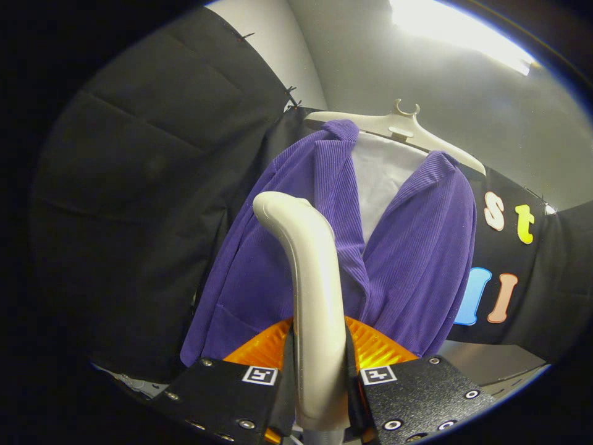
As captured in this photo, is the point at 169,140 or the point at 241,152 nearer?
the point at 169,140

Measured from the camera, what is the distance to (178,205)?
66.1cm

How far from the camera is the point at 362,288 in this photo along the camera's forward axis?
0.20m

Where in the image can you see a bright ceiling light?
(462,34)

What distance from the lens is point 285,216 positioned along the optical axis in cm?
14.3

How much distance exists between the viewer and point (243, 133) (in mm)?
863

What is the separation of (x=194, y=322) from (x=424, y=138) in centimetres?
53.7

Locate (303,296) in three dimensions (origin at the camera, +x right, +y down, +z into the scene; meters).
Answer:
(0.003, 0.049, 0.111)

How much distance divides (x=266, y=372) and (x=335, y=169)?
23.9cm

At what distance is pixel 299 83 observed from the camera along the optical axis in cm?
174.6

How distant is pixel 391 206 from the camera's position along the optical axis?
0.23 metres

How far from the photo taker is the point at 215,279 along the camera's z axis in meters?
0.27

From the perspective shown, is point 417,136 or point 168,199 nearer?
point 417,136

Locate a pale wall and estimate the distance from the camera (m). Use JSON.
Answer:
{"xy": [462, 111], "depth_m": 1.479}

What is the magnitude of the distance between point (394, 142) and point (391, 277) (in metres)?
0.24

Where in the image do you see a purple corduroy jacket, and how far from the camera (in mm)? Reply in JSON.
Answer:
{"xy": [412, 259], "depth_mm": 209}

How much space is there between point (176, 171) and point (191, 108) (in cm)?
28.5

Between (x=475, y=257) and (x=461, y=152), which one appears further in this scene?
(x=475, y=257)

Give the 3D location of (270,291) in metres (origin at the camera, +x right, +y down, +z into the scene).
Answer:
(-0.035, 0.098, 0.238)

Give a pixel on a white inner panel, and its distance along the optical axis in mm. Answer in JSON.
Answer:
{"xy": [381, 179], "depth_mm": 266}

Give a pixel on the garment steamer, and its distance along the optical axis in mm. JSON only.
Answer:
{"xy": [307, 266], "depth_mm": 119}

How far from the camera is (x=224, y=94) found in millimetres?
679

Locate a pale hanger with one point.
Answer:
(400, 127)
